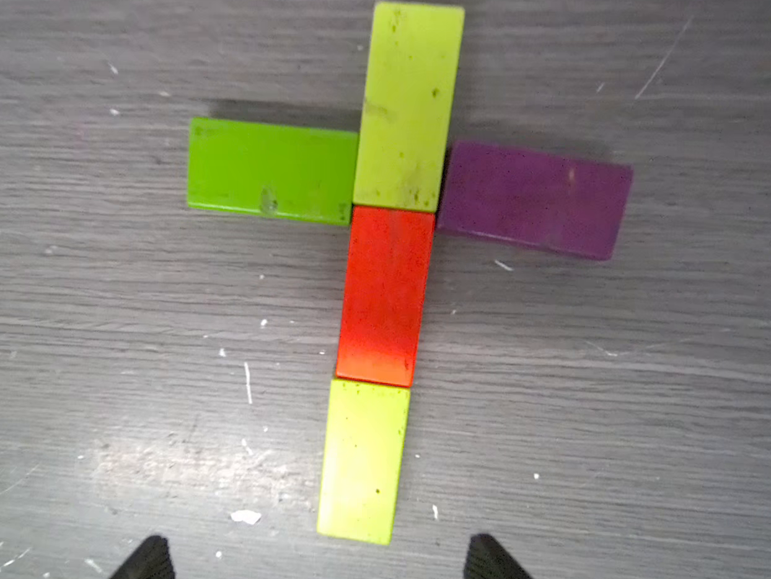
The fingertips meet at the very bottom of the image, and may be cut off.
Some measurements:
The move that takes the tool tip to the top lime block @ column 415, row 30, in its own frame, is 27 mm right, 105 mm up and 97 mm forward.
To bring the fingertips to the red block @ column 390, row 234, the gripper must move 20 mm right, 47 mm up and 78 mm forward.
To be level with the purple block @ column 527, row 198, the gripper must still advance 79 mm.
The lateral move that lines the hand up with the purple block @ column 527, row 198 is 65 mm right.
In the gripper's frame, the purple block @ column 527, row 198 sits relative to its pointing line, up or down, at 59 mm up.
